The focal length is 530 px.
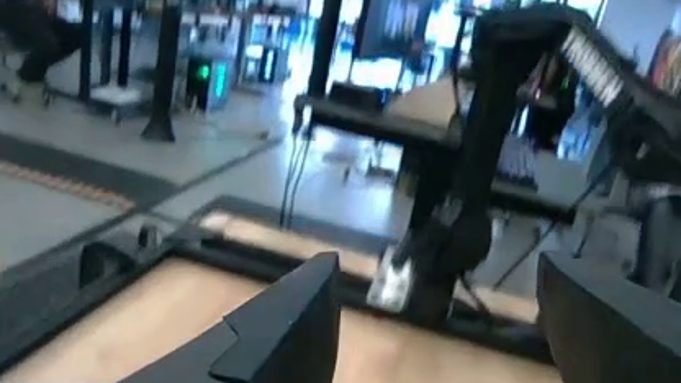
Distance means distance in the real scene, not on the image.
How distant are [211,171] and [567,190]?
255.2 cm

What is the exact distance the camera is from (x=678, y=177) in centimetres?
37.9

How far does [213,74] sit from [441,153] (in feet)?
11.99

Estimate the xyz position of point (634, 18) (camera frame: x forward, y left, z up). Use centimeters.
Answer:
(478.5, -279.2, 164.4)

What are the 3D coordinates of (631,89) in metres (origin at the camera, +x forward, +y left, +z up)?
(0.424, -0.244, 0.086)

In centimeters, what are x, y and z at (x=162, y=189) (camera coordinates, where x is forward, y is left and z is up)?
(301.2, 96.6, 1.3)

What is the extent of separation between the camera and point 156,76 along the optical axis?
150.82 inches

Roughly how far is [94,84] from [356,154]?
1980 millimetres

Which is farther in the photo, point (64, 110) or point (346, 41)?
point (64, 110)

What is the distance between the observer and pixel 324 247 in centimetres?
86.1

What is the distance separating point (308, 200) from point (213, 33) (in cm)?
227.3

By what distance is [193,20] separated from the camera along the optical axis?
13.941 feet

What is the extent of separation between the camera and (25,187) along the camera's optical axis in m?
2.74

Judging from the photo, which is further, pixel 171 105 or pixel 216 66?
pixel 216 66

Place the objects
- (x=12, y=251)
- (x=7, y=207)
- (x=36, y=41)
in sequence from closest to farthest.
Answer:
(x=12, y=251) → (x=7, y=207) → (x=36, y=41)

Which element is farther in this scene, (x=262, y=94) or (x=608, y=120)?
(x=262, y=94)

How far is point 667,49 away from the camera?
186.26 inches

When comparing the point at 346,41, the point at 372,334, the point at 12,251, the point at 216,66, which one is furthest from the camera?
the point at 216,66

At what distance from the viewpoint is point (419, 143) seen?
3.993 feet

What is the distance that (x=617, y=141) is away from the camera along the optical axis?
1.371 ft

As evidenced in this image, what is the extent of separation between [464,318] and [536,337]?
9.7 cm

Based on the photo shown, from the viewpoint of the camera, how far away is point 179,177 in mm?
3210

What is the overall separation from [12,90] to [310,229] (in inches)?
111.87
